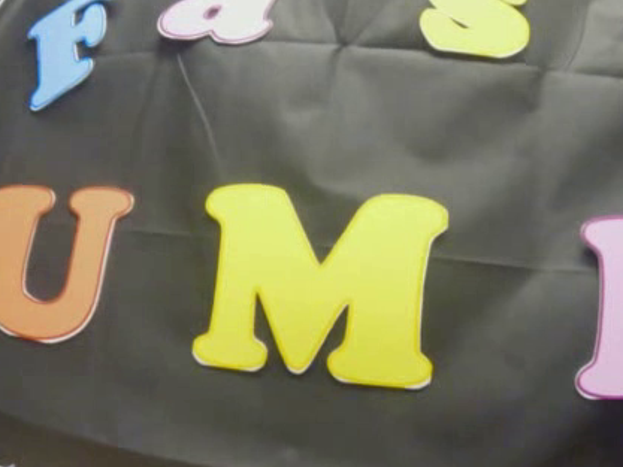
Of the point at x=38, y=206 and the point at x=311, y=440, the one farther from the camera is the point at x=38, y=206.
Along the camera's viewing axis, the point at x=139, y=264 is 77.8 cm out.
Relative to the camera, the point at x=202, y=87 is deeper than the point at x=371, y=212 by 11.3 cm.
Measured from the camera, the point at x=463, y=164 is 73.8 cm away.
